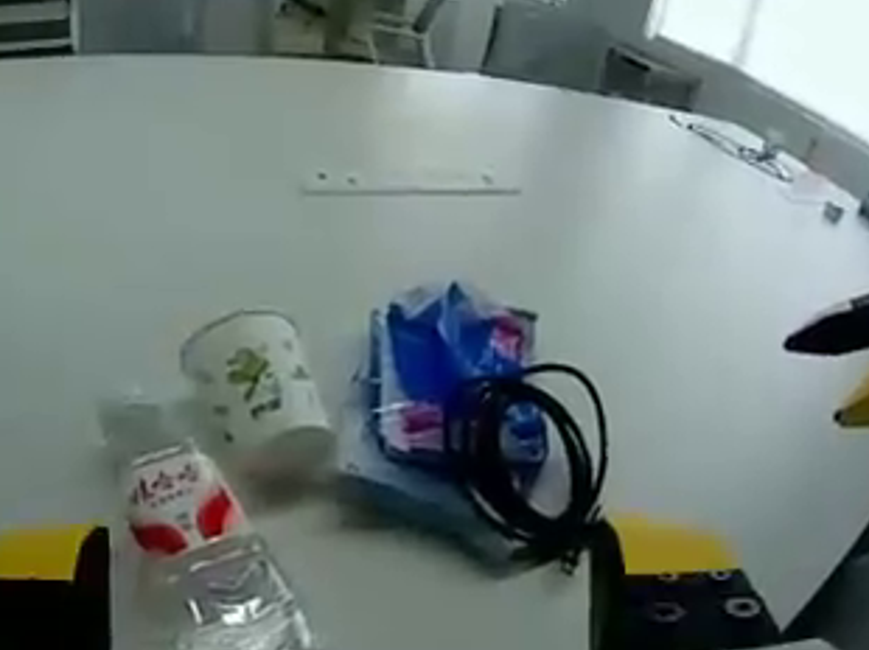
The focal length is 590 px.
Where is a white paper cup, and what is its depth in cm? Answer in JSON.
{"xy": [242, 362], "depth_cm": 30.8}
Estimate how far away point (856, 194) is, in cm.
179.6
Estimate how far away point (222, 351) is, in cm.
31.4
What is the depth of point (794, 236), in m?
0.888
